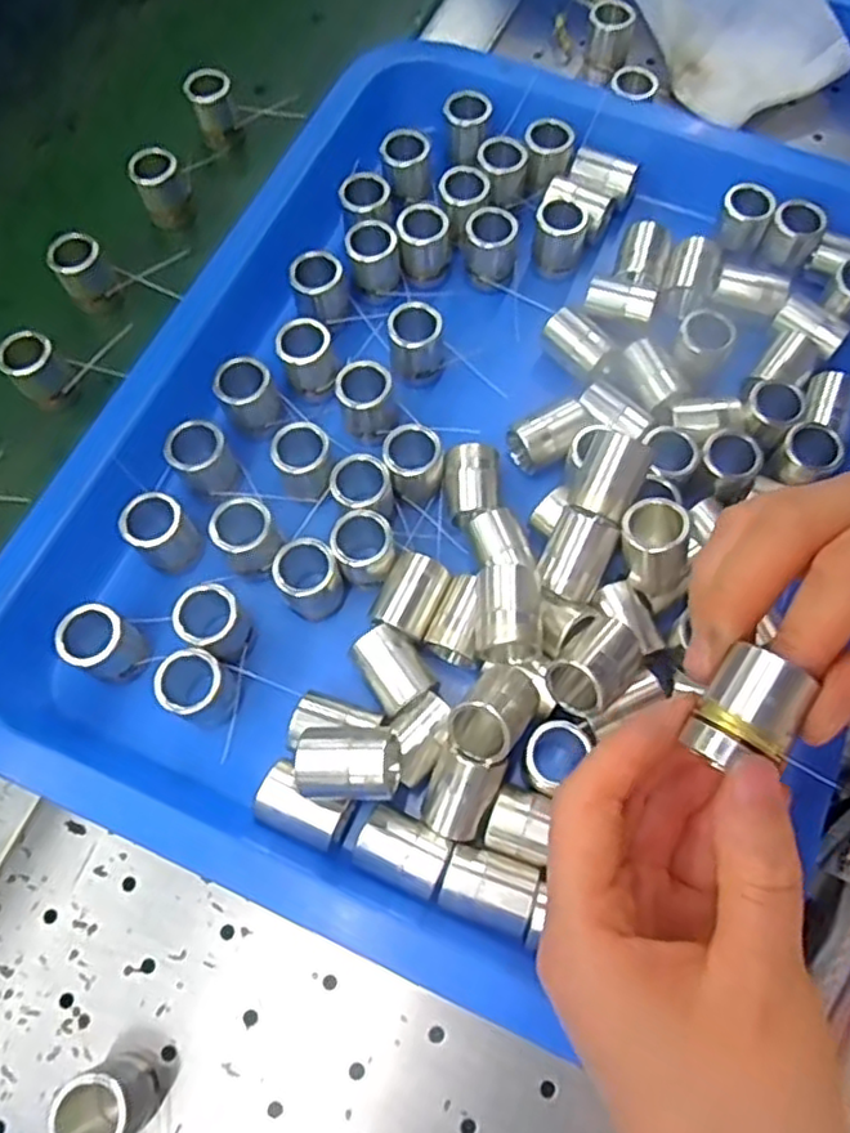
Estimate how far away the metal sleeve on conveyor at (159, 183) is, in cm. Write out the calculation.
Edge pixels: (143, 148), (183, 226)
True size ~ 4.4 cm
Size in pixels = sqrt((183 - 143)**2 + (226 - 148)**2) = 88 px
Focal length ~ 780 px
Distance = focal length * true size / size in pixels = 780 * 4.4 / 88 = 39.0 cm
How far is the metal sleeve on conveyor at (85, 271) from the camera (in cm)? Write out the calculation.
Edge pixels: (58, 235), (109, 307)
True size ~ 4.2 cm
Size in pixels = sqrt((109 - 58)**2 + (307 - 235)**2) = 88 px
Distance = focal length * true size / size in pixels = 780 * 4.2 / 88 = 37.2 cm
